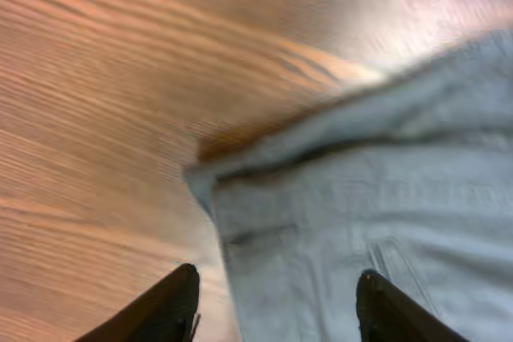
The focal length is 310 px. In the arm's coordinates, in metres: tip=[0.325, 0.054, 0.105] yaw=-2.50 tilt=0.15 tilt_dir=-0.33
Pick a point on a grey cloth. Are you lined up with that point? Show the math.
Grey cloth: at (403, 209)
Going straight down, the gripper lands at: (294, 166)
Offset right in the picture ≈ 0.073 m
Offset up in the picture ≈ -0.027 m
Picture right, in the arm's axes = (cos(yaw), sin(yaw)) = (cos(-2.50), sin(-2.50)) = (-0.801, -0.598)
Picture up, in the arm's axes = (-sin(yaw), cos(yaw)) = (0.598, -0.801)
Move = offset right × picture right + offset up × picture up = 0.073 × (-0.801, -0.598) + (-0.027) × (0.598, -0.801) = (-0.075, -0.022) m
New position = tip + move = (0.325, 0.054) + (-0.075, -0.022) = (0.250, 0.032) m
Length of the move = √((-0.075)² + (-0.022)²) = 0.078 m
Lined up (within 0.02 m)? 0.078 ≥ 0.02, so no
